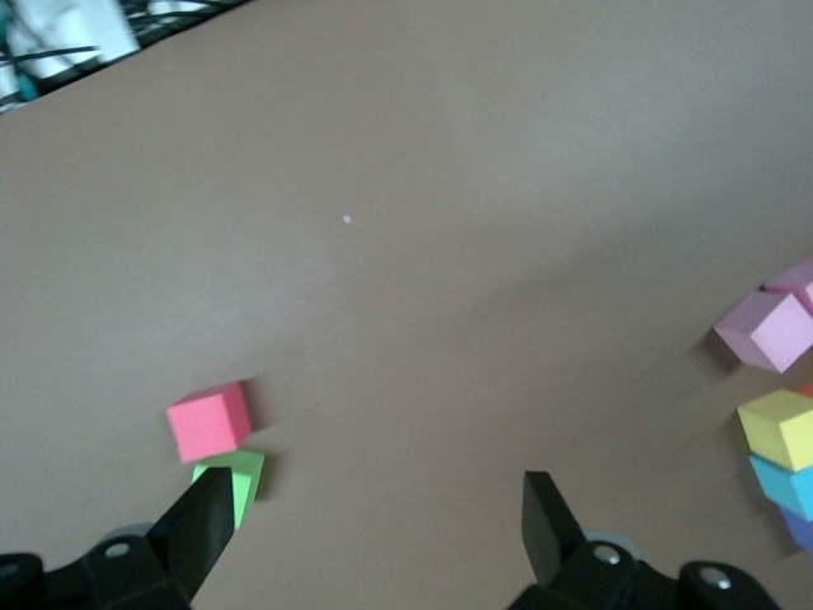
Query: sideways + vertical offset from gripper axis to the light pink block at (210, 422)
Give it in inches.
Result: Move 7.8 in to the left and 3.3 in down.
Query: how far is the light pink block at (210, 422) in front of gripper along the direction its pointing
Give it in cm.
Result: 33.9 cm.
